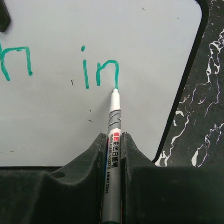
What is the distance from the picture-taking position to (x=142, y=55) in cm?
17.4

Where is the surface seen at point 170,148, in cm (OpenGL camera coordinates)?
(9.3, -5.7, -31.1)

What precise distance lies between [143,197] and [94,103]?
6.69 inches

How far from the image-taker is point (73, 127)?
218 millimetres

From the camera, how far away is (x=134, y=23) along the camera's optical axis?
0.518 feet

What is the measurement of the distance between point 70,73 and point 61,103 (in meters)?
0.033

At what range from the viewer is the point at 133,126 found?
8.80 inches

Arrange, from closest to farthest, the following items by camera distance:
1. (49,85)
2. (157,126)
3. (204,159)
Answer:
(49,85) < (157,126) < (204,159)

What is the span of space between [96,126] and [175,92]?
0.090 metres

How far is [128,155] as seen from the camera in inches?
3.93

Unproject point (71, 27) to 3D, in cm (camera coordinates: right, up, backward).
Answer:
(-3.1, 6.5, -15.7)

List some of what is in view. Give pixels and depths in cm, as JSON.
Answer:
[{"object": "whiteboard", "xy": [43, 117], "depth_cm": 20.7}, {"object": "marker", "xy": [113, 117], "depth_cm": 15.9}]

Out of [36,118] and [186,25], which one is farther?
[36,118]

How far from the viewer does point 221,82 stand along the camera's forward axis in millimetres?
363

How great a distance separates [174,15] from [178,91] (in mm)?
74

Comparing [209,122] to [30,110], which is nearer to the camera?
[30,110]

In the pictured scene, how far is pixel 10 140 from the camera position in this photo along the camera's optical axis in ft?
0.734

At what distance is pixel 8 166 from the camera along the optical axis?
25.1 cm
